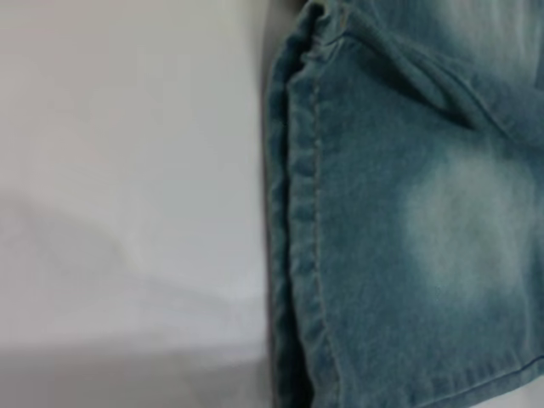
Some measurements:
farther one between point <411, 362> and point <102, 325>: point <411, 362>
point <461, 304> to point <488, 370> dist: 5 centimetres
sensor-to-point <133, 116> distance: 15 centimetres
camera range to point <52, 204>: 14 centimetres
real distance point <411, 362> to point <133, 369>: 15 centimetres
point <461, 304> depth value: 29 centimetres
